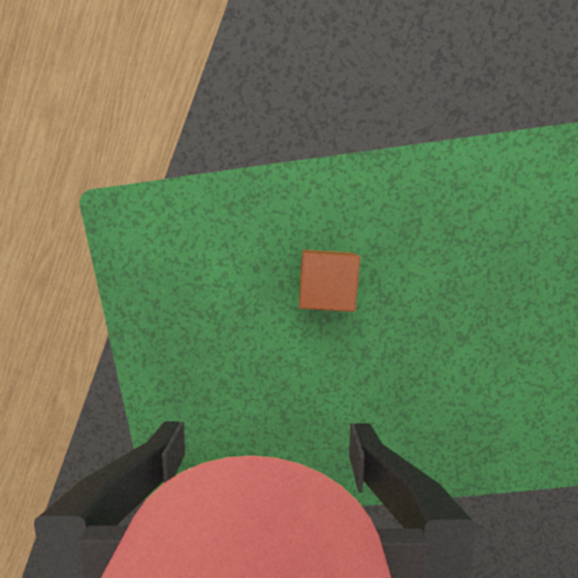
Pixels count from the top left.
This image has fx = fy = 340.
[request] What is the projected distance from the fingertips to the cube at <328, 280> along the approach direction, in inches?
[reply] 3.8 inches more.
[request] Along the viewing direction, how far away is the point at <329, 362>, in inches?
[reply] I'd estimate 12.3 inches.
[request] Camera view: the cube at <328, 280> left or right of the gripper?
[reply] Right, judging by the image.
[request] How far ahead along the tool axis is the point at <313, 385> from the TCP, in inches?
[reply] Approximately 5.5 inches.
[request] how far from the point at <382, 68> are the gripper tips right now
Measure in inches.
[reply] I estimate 11.1 inches.
